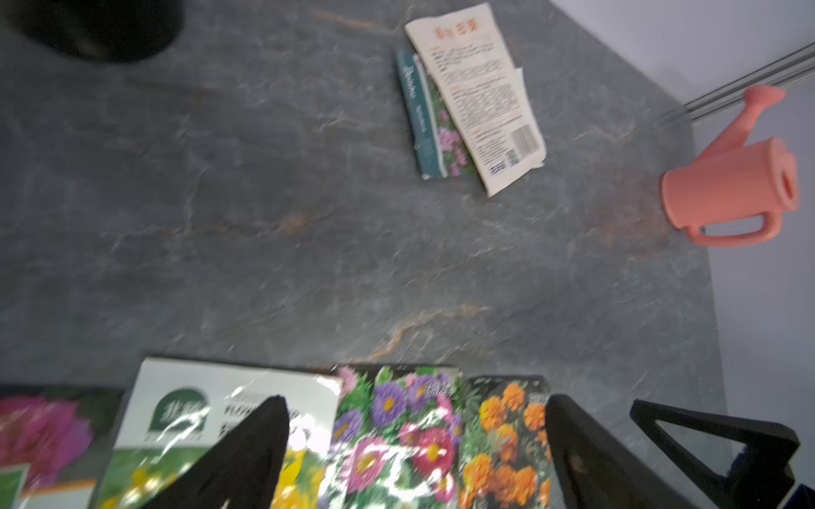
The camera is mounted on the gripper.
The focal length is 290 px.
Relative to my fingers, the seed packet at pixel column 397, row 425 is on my left.
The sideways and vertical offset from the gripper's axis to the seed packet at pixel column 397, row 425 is 1.0 centimeters left and 12.4 centimeters down.
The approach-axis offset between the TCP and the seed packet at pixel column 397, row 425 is 7.8 centimeters.
